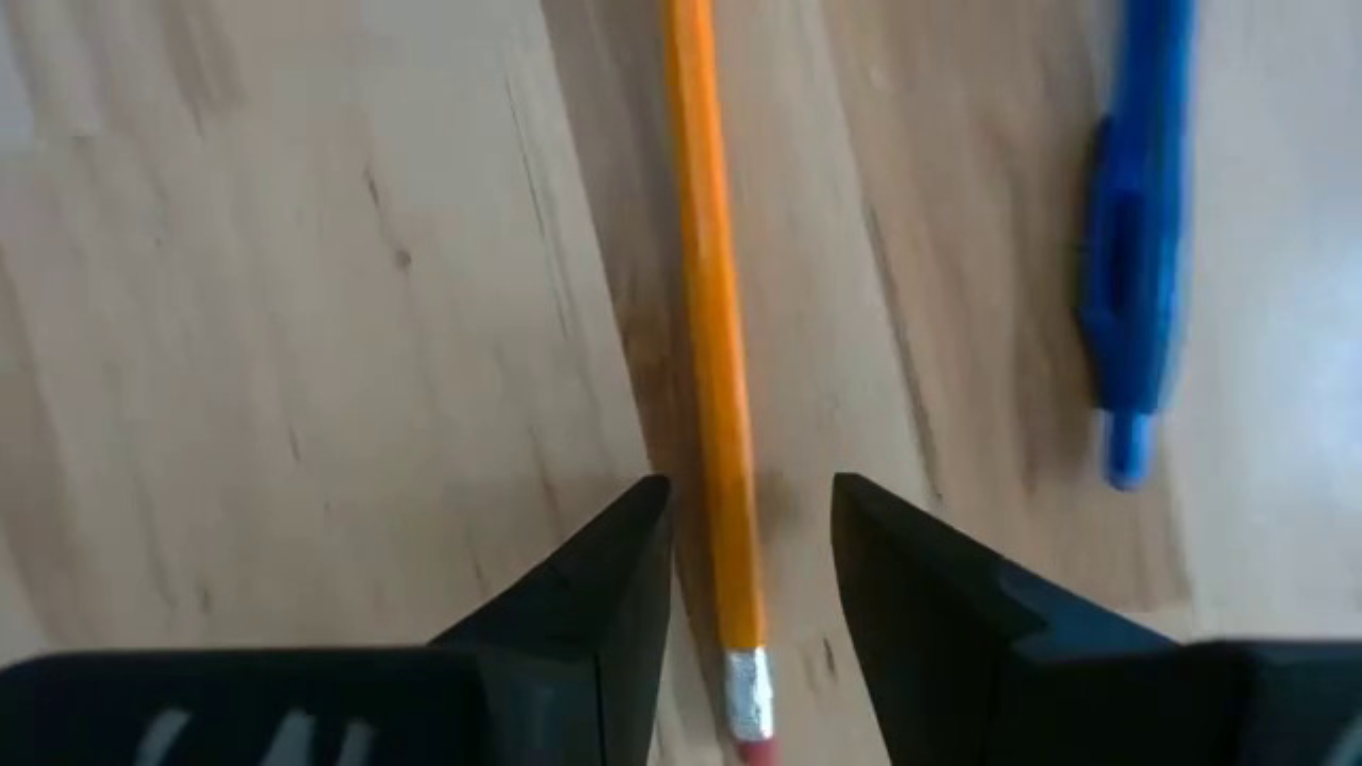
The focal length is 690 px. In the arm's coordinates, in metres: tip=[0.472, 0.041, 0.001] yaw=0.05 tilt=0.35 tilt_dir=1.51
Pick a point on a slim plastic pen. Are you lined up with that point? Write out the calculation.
Slim plastic pen: pixel (1126, 235)
Where the gripper would land: (760, 503)
Gap right in the picture: about 0.059 m
Gap up in the picture: about 0.042 m
Picture right, in the arm's axes = (cos(yaw), sin(yaw)) = (cos(0.05), sin(0.05)) = (0.999, 0.050)
Picture up, in the arm's axes = (-sin(yaw), cos(yaw)) = (-0.050, 0.999)
Move = gap right * picture right + gap up * picture up = 0.059 * (0.999, 0.050) + 0.042 * (-0.050, 0.999) = (0.057, 0.045) m
Goal = tip + move = (0.472, 0.041) + (0.057, 0.045) = (0.529, 0.086) m
Length of the move = sqrt(0.057^2 + 0.045^2) = 0.073 m
Lined up (within 0.02 m)? 0.073 >= 0.02, so no
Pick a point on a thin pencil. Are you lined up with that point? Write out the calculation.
Thin pencil: pixel (709, 384)
Where the gripper would land: (760, 503)
Gap right in the picture: about -0.008 m
Gap up in the picture: about 0.018 m
Picture right, in the arm's axes = (cos(yaw), sin(yaw)) = (cos(0.05), sin(0.05)) = (0.999, 0.050)
Picture up, in the arm's axes = (-sin(yaw), cos(yaw)) = (-0.050, 0.999)
Move = gap right * picture right + gap up * picture up = -0.008 * (0.999, 0.050) + 0.018 * (-0.050, 0.999) = (-0.009, 0.018) m
Goal = tip + move = (0.472, 0.041) + (-0.009, 0.018) = (0.463, 0.059) m
Length of the move = sqrt((-0.009)^2 + 0.018^2) = 0.02012 m
Lined up (within 0.02 m)? 0.02012 >= 0.02, so no
